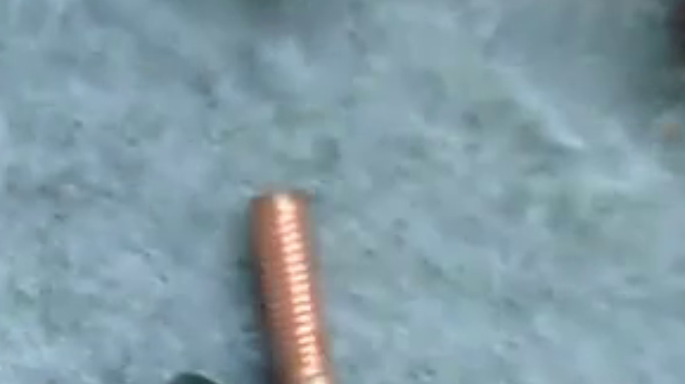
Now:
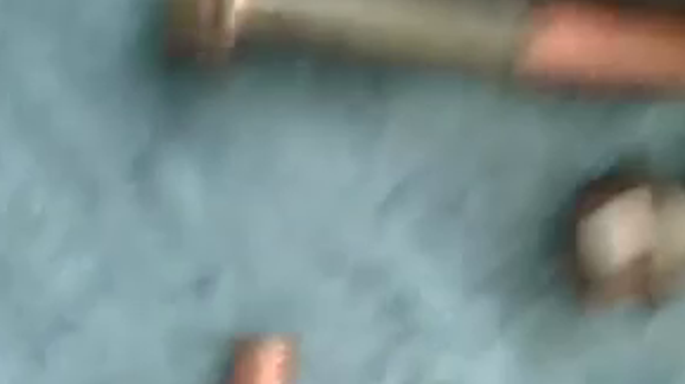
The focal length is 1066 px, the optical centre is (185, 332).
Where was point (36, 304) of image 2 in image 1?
[168, 207]
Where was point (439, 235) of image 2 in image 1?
[553, 61]
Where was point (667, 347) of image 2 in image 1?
out of view
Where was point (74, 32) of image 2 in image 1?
out of view
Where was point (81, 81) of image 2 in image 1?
out of view
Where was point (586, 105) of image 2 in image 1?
out of view
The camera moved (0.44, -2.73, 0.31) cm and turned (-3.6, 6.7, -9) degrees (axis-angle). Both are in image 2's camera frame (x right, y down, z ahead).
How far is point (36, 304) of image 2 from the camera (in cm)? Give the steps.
Match in image 1: (168, 207)
Lens distortion: small
Without the rotation = (168, 207) rotated by (3.6, -6.7, 9) degrees = (68, 126)
Parallax in y = 126 - 304 = -178 px
Pixels from centre = 126 - 332 = -206 px
Depth = (focal length * move down - pixels from centre * move ahead) / parallax = (1066 * (-2.73) - (-206) * 0.31) / (-178) = (-2910.18 - (-63.86)) / (-178) = -2846.32 / (-178) = 16.0 cm
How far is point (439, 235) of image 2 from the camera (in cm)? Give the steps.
Match in image 1: (553, 61)
Lens distortion: small
Without the rotation = (553, 61) rotated by (3.6, -6.7, 9) degrees = (465, 50)
Parallax in y = 50 - 235 = -185 px
Pixels from centre = 50 - 332 = -282 px
Depth = (focal length * move down - pixels from centre * move ahead) / parallax = (1066 * (-2.73) - (-282) * 0.31) / (-185) = (-2910.18 - (-87.42)) / (-185) = -2822.76 / (-185) = 15.3 cm
